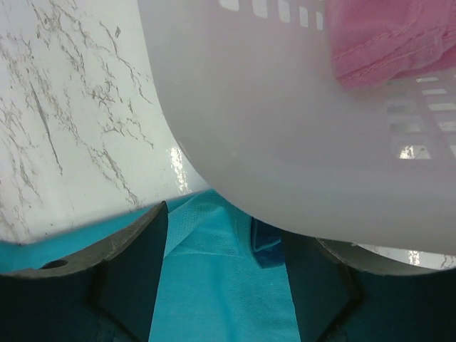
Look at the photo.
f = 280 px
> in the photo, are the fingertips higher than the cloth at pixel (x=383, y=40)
no
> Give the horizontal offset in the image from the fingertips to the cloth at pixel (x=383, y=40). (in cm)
right: 4.7 cm
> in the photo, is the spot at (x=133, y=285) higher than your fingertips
no
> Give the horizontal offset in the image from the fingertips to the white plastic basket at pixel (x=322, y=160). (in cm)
right: 2.3 cm
